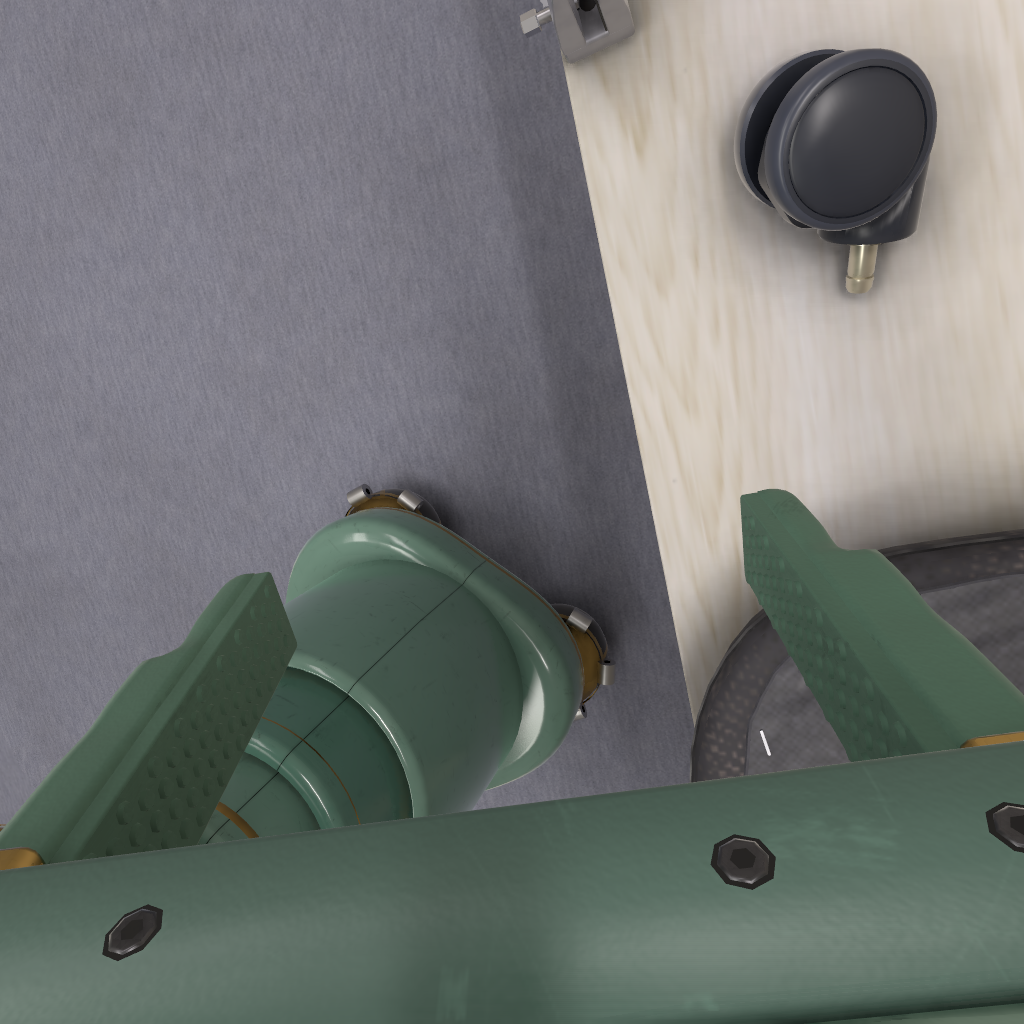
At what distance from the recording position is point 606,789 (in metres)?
1.23

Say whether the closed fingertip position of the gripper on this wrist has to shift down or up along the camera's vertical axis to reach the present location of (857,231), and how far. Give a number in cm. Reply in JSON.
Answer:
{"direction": "up", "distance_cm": 12.7}

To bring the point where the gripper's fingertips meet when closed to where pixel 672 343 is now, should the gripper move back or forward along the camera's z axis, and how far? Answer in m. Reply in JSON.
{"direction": "forward", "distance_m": 0.195}

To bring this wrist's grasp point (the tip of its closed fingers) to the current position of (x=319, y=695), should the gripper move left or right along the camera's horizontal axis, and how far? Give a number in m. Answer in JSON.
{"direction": "left", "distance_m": 0.191}

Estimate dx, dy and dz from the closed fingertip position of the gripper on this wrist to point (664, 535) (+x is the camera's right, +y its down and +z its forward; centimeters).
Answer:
(8.1, -0.1, 21.4)

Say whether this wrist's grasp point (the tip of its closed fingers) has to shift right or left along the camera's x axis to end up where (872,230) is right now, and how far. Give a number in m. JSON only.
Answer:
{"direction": "right", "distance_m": 0.146}

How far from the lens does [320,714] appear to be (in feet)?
2.23

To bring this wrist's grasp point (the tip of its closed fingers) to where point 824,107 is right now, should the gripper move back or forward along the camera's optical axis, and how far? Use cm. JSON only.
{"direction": "forward", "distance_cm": 9.8}

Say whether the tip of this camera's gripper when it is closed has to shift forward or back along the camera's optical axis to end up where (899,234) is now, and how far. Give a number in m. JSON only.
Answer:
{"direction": "forward", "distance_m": 0.131}

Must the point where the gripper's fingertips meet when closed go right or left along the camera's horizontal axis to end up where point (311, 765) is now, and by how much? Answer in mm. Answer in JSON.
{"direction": "left", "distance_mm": 179}

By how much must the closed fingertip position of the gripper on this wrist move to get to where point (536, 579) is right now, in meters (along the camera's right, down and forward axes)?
(0.043, 0.101, 1.044)

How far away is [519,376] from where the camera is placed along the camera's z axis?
1137mm

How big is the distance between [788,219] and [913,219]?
1.88 inches

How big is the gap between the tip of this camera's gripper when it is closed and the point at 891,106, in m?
0.23

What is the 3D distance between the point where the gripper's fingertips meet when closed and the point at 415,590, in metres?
0.74

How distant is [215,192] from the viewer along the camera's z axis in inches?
48.33

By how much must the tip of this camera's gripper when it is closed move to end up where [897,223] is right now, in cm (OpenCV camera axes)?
(15.5, -12.8, 12.9)

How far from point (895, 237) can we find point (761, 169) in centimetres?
6.0

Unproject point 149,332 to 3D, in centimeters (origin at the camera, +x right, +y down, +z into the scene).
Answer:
(-68.1, -33.7, 132.1)
